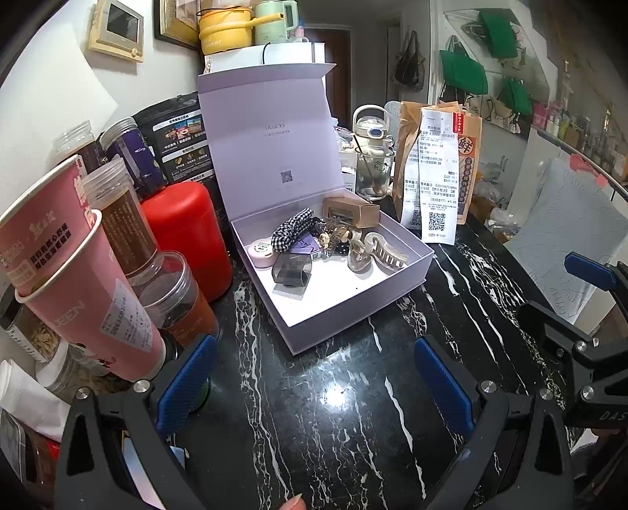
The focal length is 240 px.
Okay, the spot at (188, 298) versus the spot at (265, 217): which one's closer to the camera?
A. the spot at (265, 217)
B. the spot at (188, 298)
Answer: B
Okay, the spot at (337, 175) versus the spot at (248, 286): which one's closer to the camera?
A. the spot at (337, 175)
B. the spot at (248, 286)
Answer: B
Okay, the spot at (441, 379) versus the spot at (364, 86): which one's closer to the camera?
A. the spot at (364, 86)
B. the spot at (441, 379)
Answer: B
